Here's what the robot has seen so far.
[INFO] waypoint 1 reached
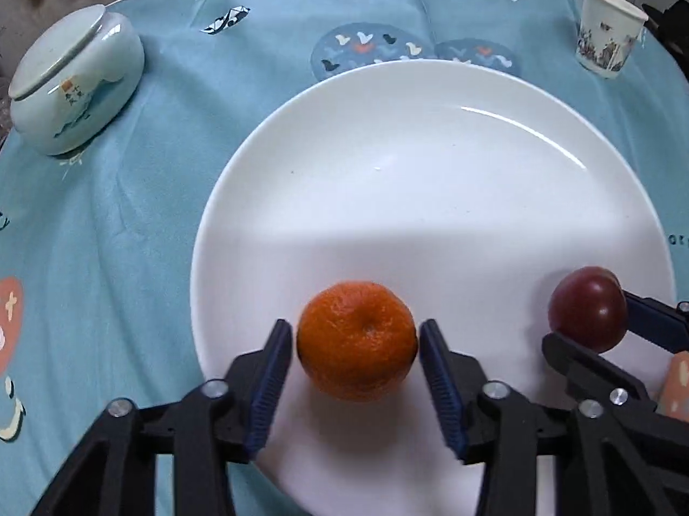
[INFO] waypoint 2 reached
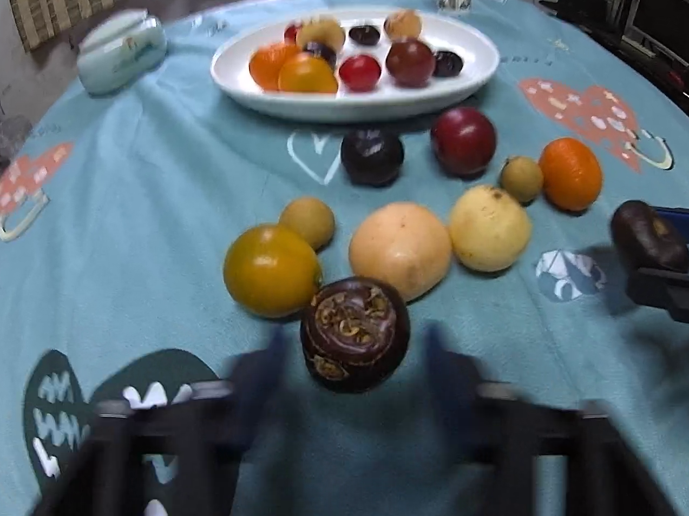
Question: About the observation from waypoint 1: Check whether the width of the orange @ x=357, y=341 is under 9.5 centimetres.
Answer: Yes

